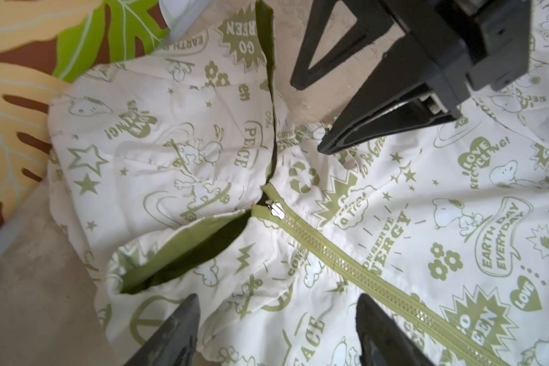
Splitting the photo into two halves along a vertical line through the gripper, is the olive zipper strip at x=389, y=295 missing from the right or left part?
left
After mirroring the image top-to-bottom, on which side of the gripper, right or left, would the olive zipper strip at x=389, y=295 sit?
right
